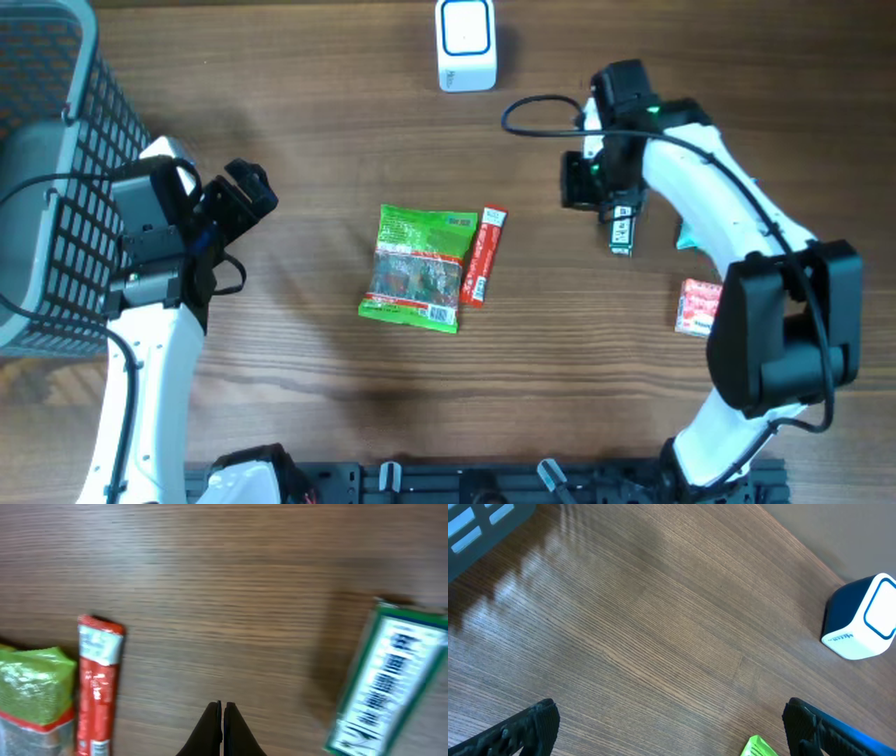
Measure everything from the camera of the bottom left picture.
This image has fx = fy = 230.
The green box seen at (381,689) is how far from the camera?
Options: 6.5cm | 11.8cm
11.8cm
Tell me how far into the scene the point at (69,576) sits, measured from the camera.
Options: 34.7cm | 8.1cm | 16.8cm | 71.8cm
16.8cm
Need depth of the point at (403,740) from the camera.
Options: 7.2cm | 1.6cm | 3.4cm | 15.2cm
15.2cm
Camera distance of the point at (260,536)?
Options: 13.3cm | 19.0cm | 9.2cm
13.3cm
From this vantage point, how far off is the point at (315,551)?
Options: 25.8cm | 12.9cm
12.9cm
